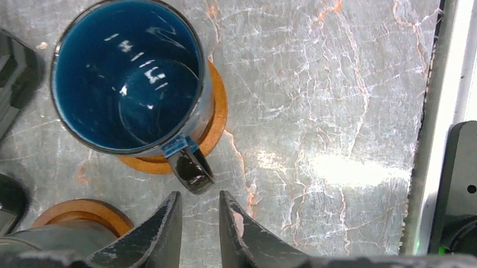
[request] If the end effector travels 20cm straight along where it's pointed, does it stop short of the dark blue cup at 129,72? Return a boolean.
[reply] false
[request] How far must I translate sideways so my jaws align with the dark grey-green cup at 29,236? Tell me briefly.
[reply] Around 10.0cm left.
[request] to reach the dark blue cup at 129,72 do the jaws go right? Return a boolean.
[reply] false
